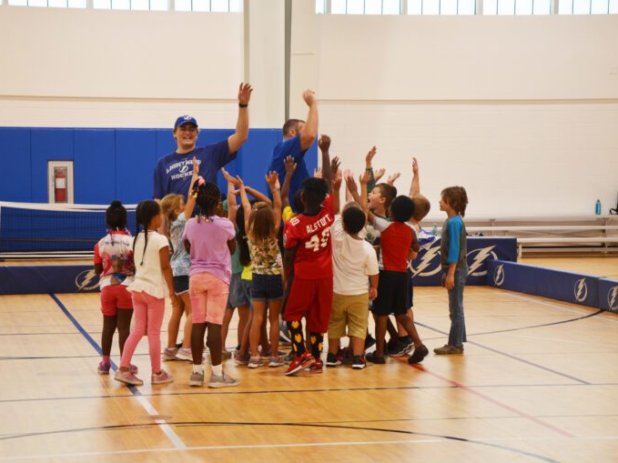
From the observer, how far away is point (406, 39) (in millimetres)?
19528

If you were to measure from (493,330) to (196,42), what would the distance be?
1184cm

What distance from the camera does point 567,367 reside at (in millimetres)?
7511

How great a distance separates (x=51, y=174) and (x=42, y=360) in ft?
33.2

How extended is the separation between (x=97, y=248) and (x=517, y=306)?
263 inches

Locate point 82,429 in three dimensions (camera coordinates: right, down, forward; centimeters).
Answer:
(-144, 126, 533)

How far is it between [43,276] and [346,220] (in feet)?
23.6

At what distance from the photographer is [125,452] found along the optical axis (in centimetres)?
481

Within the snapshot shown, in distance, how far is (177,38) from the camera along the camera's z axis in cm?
1900

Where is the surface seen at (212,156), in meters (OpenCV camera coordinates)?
(-0.84, -0.65, 7.35)

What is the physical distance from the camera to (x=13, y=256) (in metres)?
15.0

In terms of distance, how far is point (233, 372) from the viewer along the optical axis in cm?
720

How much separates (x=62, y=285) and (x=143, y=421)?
7945mm

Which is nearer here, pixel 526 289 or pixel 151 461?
pixel 151 461

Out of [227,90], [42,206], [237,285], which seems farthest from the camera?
[227,90]

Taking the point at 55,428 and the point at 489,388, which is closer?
the point at 55,428

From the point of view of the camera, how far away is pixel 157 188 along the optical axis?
7563 mm

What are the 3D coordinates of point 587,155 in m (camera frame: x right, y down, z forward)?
(6.67, -1.83, 20.26)

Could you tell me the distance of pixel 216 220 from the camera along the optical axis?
21.7ft

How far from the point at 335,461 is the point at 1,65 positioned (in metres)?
15.8

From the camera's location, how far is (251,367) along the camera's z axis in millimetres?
7355

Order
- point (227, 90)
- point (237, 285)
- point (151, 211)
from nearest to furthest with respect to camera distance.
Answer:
1. point (151, 211)
2. point (237, 285)
3. point (227, 90)

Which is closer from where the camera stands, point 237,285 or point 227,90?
point 237,285
